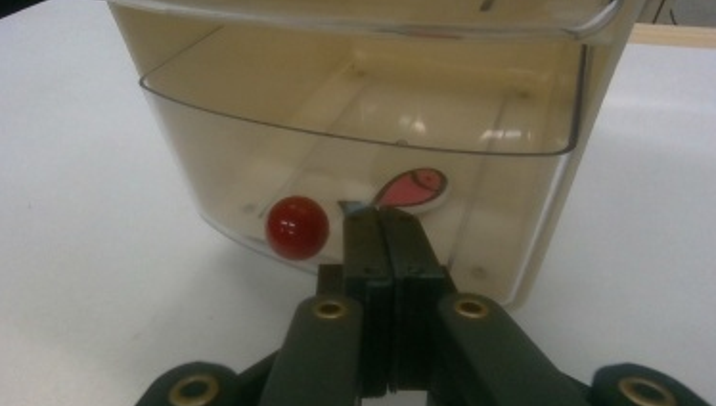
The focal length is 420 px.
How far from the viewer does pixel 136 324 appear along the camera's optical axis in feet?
0.50

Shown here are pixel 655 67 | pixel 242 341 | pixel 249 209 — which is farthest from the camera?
pixel 655 67

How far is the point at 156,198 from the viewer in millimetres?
205

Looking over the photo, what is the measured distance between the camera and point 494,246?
5.92 inches

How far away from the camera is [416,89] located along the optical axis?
0.24 metres

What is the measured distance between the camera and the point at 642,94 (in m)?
0.25

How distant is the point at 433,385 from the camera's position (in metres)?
0.07

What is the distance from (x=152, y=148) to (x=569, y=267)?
223mm

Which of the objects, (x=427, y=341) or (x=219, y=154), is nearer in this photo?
(x=427, y=341)

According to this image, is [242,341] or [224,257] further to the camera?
[224,257]

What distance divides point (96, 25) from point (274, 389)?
456mm

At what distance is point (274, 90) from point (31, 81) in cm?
25.0

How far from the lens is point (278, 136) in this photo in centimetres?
19.3

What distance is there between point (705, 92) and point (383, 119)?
192 millimetres

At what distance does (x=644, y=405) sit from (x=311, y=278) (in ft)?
0.41

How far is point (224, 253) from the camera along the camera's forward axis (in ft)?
0.58

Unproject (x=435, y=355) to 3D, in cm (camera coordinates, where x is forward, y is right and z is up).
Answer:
(7.3, 1.4, -2.7)

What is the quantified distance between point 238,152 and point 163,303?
6.8 centimetres

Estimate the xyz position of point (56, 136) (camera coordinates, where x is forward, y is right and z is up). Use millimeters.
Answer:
(252, -190, 42)

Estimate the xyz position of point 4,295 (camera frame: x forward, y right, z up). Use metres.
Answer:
(0.165, -0.148, -0.039)

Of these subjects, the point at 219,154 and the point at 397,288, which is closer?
the point at 397,288

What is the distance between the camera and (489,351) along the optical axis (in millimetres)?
60

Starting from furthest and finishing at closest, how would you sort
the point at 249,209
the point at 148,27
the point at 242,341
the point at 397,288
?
1. the point at 249,209
2. the point at 242,341
3. the point at 148,27
4. the point at 397,288
